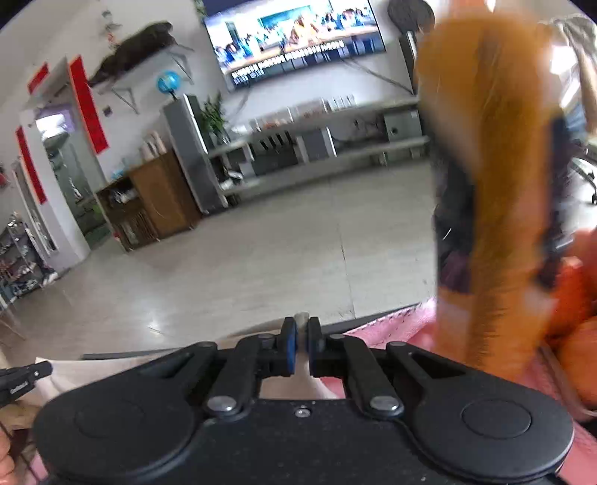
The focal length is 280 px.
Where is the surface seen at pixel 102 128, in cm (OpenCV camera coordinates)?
(-189.1, -121.9, 188.4)

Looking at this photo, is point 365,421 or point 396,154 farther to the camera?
point 396,154

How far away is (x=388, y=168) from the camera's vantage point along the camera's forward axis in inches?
74.66

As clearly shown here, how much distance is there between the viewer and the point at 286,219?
1.635m

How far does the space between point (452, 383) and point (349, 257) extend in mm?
1078

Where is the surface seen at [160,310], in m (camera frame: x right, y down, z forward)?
(-0.689, 0.251, 1.196)

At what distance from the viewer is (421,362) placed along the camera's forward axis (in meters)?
0.079

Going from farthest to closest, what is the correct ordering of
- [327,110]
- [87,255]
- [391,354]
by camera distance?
[87,255], [327,110], [391,354]

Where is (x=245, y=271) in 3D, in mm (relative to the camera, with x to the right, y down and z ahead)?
(-272, 60, 1279)

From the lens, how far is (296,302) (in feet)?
3.242

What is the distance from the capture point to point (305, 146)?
1828 mm

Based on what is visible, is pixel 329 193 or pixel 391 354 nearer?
pixel 391 354

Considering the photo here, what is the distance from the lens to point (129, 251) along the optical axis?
213.0 cm

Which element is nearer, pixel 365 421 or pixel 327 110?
pixel 365 421

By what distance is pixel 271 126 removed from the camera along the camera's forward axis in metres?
1.809

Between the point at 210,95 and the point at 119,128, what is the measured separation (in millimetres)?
943

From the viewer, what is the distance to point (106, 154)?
2017 millimetres

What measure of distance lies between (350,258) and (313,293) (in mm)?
227

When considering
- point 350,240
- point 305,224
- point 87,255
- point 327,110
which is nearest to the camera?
point 350,240

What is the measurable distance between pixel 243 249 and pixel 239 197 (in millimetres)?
849

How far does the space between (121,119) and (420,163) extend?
2.526m

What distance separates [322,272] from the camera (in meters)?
1.099

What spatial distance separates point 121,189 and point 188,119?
822 millimetres
